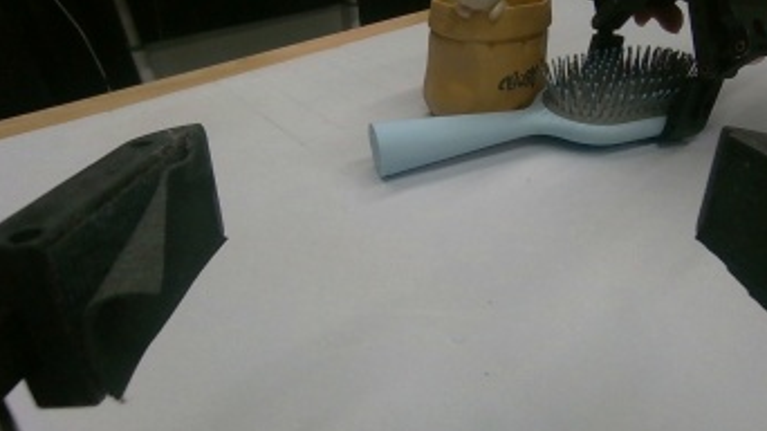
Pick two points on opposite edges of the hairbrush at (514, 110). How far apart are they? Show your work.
Actual span ~ 18.2 cm
Edges: (371, 131), (682, 86)
Span in pixels = sqrt((682 - 371)**2 + (131 - 86)**2) = 314 px
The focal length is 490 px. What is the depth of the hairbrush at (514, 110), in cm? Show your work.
Depth = focal length * actual span / span in pixels = 490 * 18.2 / 314 = 28.4 cm
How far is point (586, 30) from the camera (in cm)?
49.4
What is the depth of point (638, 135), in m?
0.291
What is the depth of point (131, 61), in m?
1.481
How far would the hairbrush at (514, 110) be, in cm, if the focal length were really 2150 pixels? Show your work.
Depth = focal length * actual span / span in pixels = 2150 * 18.2 / 314 = 124.6 cm
